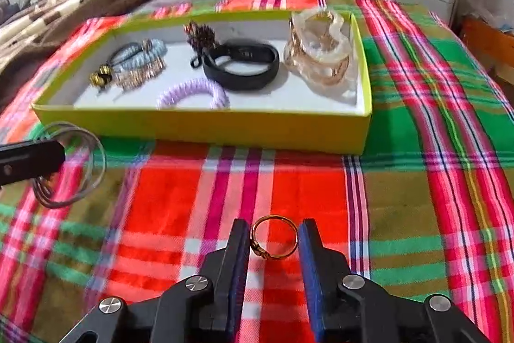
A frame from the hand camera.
the black wristband at (249, 51) width across (mm) ... 61
the plaid cloth vs the black wristband at (249, 51) nearer ... plaid cloth
